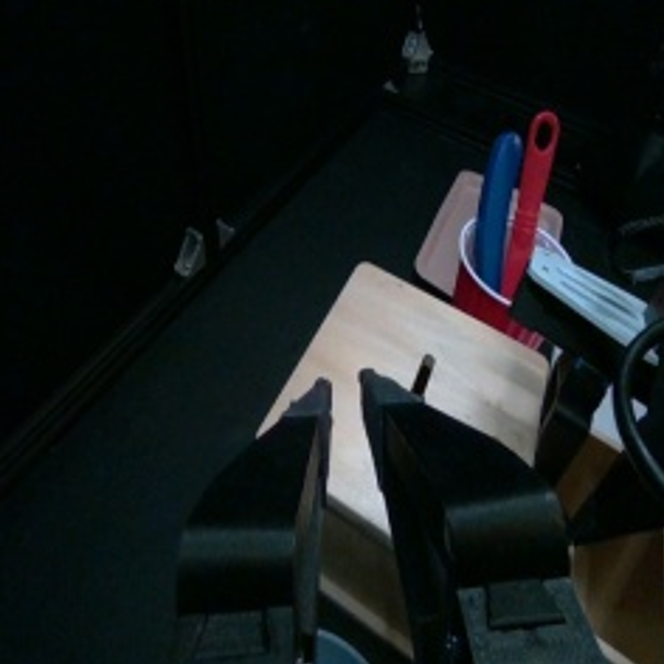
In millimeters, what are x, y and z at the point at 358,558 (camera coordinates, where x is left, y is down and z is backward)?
(-16, 100, -260)

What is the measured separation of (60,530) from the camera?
33.0 cm

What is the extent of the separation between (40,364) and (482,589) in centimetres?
39.1

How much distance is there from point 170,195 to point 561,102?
67.0 cm

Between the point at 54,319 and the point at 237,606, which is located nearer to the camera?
the point at 237,606

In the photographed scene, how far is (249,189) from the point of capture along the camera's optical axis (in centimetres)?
52.3

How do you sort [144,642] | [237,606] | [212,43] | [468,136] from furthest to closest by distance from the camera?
1. [468,136]
2. [212,43]
3. [144,642]
4. [237,606]

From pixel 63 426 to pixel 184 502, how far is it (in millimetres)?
118

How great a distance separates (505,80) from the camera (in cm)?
78.3

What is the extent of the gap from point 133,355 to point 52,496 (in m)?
0.111

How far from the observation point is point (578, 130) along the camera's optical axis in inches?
28.47

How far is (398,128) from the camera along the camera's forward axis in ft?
2.233

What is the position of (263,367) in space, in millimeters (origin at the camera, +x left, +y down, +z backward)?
(65, 25, -422)

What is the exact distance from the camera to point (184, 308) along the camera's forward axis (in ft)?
1.484

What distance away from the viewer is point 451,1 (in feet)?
2.533

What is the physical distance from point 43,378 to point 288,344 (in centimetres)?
21.0

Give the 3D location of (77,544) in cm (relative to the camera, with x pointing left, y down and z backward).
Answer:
(18.7, 11.7, -32.6)

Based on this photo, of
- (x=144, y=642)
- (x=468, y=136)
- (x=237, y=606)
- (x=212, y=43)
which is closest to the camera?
(x=237, y=606)

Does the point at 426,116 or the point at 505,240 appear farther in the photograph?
the point at 426,116

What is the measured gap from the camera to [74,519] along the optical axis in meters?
0.336

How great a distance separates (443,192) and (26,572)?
53.7 centimetres

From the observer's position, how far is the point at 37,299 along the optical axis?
341 millimetres

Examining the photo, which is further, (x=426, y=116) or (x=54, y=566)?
(x=426, y=116)
